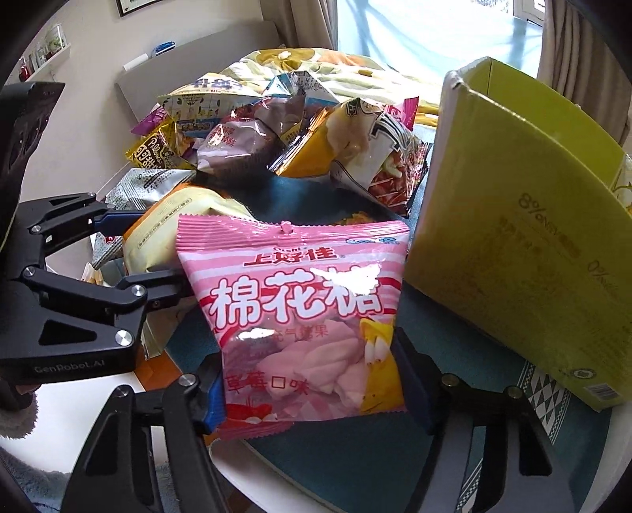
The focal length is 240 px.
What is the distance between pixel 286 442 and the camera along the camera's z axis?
107mm

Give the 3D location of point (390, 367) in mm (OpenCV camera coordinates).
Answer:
(30, 40, 88)

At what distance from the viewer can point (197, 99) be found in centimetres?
15.3

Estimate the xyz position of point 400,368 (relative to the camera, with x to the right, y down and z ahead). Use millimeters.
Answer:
(34, 40, 86)

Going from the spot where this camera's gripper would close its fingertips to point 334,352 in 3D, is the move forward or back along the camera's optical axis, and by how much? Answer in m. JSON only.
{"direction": "back", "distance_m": 0.043}

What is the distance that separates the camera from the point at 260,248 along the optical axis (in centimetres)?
10.4

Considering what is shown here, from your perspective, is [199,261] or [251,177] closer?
[199,261]

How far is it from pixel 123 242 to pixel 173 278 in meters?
0.06

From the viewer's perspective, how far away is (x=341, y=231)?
0.11 m

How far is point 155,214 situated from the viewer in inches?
5.06

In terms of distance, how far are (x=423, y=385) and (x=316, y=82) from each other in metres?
0.31

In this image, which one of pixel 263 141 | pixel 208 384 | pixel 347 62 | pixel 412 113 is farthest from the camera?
pixel 347 62

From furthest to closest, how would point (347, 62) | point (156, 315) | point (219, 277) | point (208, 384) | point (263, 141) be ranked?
point (347, 62) → point (263, 141) → point (156, 315) → point (219, 277) → point (208, 384)

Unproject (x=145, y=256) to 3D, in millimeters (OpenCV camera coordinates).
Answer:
(-99, -7, 116)

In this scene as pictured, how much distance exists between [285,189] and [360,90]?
0.80m

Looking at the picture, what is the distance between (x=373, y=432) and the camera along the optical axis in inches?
4.17

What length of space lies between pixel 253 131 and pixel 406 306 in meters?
0.17

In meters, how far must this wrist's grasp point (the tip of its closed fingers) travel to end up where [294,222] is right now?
0.09

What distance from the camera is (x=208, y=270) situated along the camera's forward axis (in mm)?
98

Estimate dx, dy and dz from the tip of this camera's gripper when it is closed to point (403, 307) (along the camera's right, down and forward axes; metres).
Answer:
(0.052, -0.013, 0.009)

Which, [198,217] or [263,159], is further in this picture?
[263,159]

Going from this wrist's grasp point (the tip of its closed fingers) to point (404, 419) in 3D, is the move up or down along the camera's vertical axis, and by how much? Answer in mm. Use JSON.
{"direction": "down", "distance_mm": 46}

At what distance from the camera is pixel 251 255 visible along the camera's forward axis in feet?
0.34

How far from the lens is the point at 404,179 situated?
13.2cm

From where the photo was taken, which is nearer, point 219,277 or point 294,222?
point 219,277

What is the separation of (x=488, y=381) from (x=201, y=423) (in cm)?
15.1
